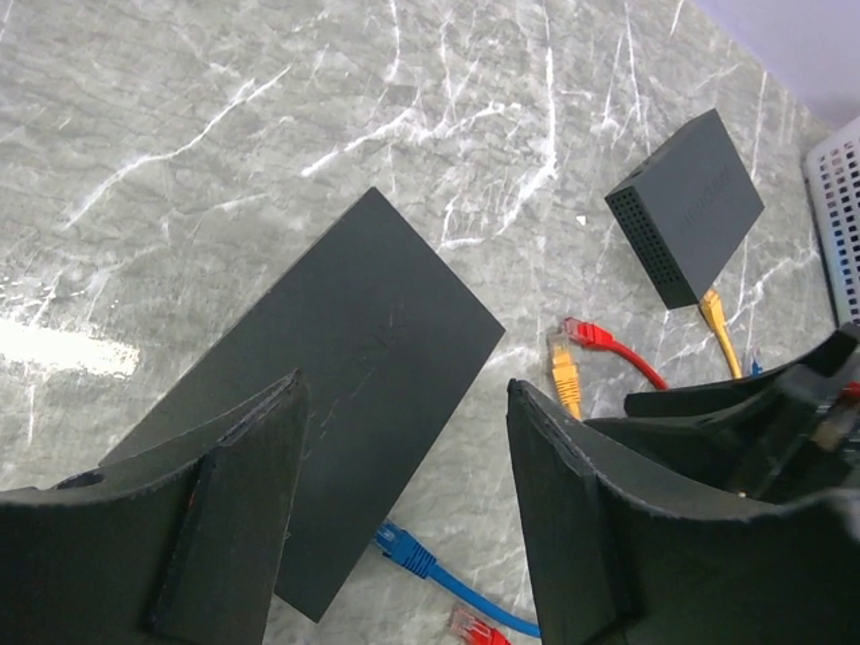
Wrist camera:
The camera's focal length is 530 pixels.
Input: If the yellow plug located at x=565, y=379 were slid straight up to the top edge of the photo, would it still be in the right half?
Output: yes
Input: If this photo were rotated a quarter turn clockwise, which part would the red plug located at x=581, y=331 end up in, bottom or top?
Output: bottom
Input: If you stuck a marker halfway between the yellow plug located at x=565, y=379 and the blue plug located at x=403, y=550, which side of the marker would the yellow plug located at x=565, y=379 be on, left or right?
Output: right
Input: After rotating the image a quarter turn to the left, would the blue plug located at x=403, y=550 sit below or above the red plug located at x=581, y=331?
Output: below
